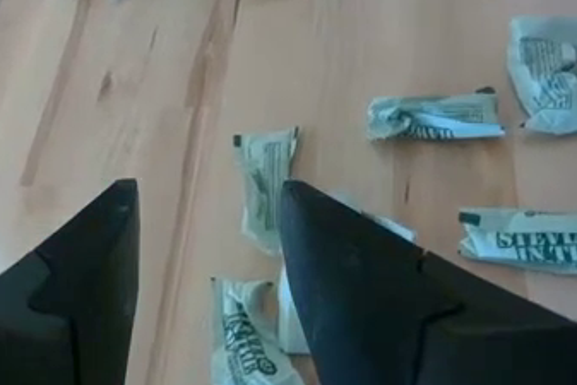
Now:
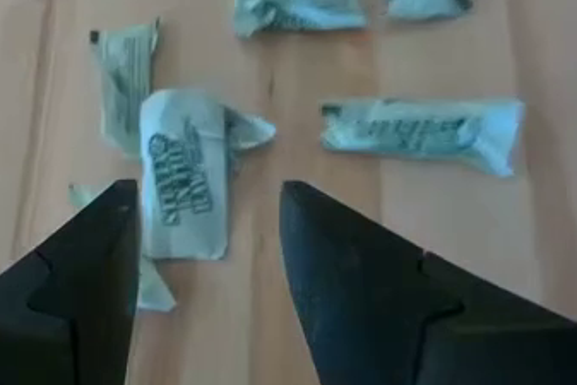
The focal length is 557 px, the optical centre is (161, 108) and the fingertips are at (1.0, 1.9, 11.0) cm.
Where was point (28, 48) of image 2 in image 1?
[176, 150]
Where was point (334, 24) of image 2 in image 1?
[470, 134]
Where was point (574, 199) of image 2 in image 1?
out of view
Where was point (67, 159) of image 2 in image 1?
[209, 255]
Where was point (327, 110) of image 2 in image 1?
[466, 218]
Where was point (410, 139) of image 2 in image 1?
[556, 253]
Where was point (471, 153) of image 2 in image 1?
out of view
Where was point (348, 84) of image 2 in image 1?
[486, 195]
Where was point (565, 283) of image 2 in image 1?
out of view
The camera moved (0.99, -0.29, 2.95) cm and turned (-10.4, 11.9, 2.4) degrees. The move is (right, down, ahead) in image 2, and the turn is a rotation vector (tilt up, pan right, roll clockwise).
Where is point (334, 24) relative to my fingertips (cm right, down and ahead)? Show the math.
In image 1: (470, 134)
Lens distortion: small
Without the rotation = (470, 134) rotated by (10.4, -11.9, -2.4) degrees = (333, 24)
Shift in x = 333 - 334 = -1 px, too small to triangulate
Estimated depth ≈ 21.6 cm
Right of the camera = (x - centre x) * depth / focal length = (334 - 161) * 21.6 / 557 = 6.7 cm
Down from the camera = (y - centre y) * depth / focal length = (24 - 108) * 21.6 / 557 = -3.3 cm
Offset = (right, down, depth) - fingertips = (6.7, -3.3, 21.6) - (1.0, 1.9, 11.0) = (5.7, -5.2, 10.6) cm
Would the fingertips close on that exact spot? no
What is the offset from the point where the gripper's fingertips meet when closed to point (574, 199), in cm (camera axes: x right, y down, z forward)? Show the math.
In image 1: out of view, so can't triangulate
Estimated depth ≈ 18.1 cm
Right of the camera ≈ 13.6 cm
Down from the camera ≈ 3.0 cm
Offset = (right, down, depth) - fingertips = (13.6, 3.0, 18.1) - (1.0, 1.9, 11.0) = (12.6, 1.1, 7.1) cm
Would the fingertips close on that exact spot? no
